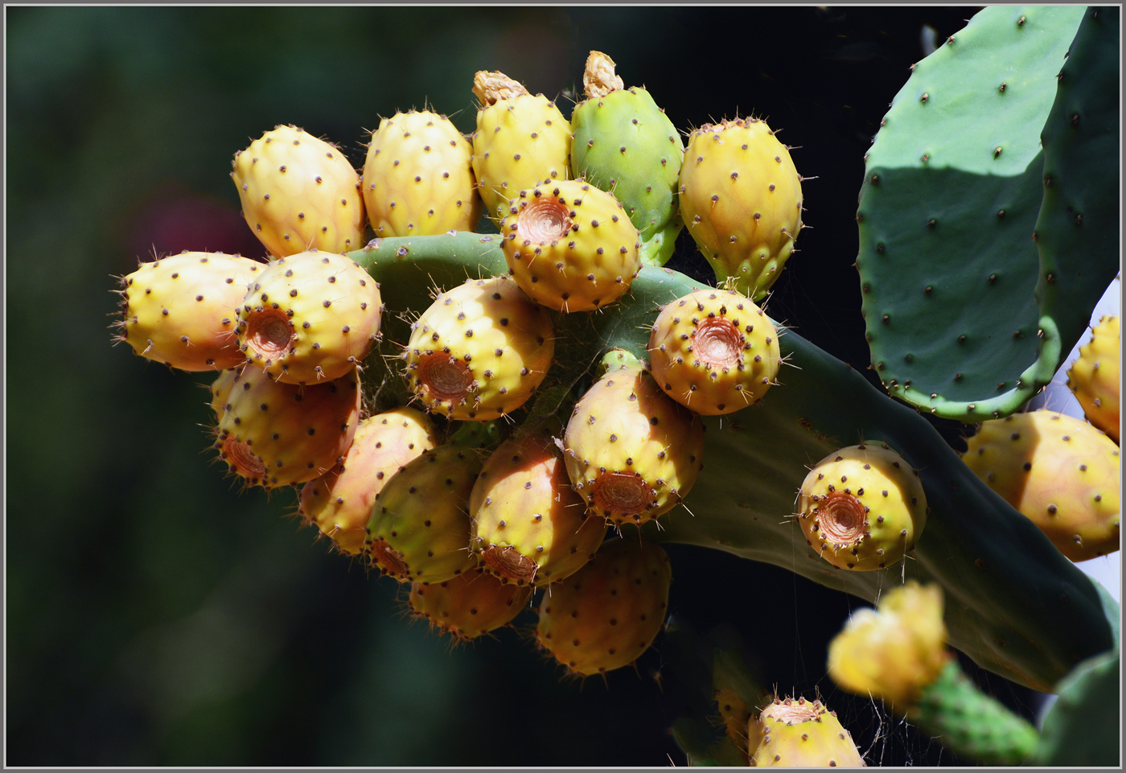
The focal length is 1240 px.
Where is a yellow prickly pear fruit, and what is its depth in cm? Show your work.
Location: (741, 202)
Opposite edges: (728, 121), (757, 298)
Span in pixels = sqrt((757 - 728)^2 + (298 - 121)^2) = 179 px
True span: about 7.6 cm
Depth = focal length * true span / span in pixels = 1240 * 7.6 / 179 = 52.6 cm
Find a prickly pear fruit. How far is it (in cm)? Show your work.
Location: (630, 154)
Opposite edges: (589, 55), (670, 256)
Span in pixels = sqrt((670 - 589)^2 + (256 - 55)^2) = 217 px
True span: about 9.5 cm
Depth = focal length * true span / span in pixels = 1240 * 9.5 / 217 = 54.3 cm
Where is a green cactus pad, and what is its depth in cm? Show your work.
Location: (778, 458)
Opposite edges: (390, 239), (1111, 645)
Span in pixels = sqrt((1111 - 390)^2 + (645 - 239)^2) = 827 px
True span: about 32.9 cm
Depth = focal length * true span / span in pixels = 1240 * 32.9 / 827 = 49.3 cm
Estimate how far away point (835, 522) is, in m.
0.459
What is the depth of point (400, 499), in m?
0.508
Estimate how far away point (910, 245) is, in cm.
50.8
